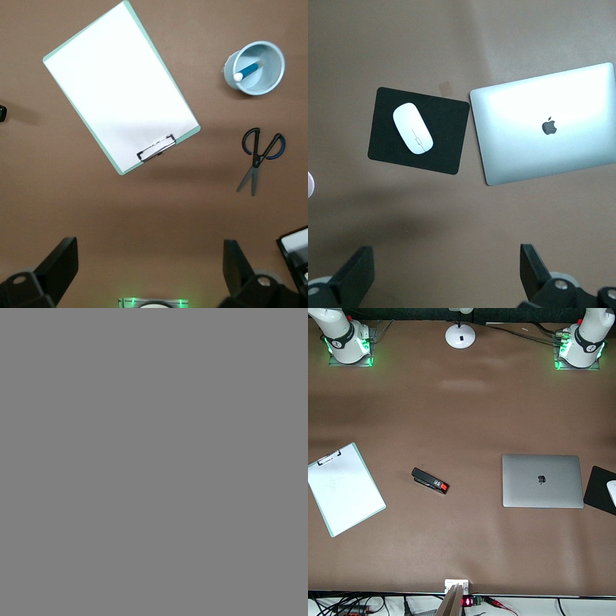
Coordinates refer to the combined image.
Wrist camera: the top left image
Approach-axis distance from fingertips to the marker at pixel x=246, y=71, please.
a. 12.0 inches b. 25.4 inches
a
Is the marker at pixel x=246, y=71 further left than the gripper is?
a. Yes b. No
b
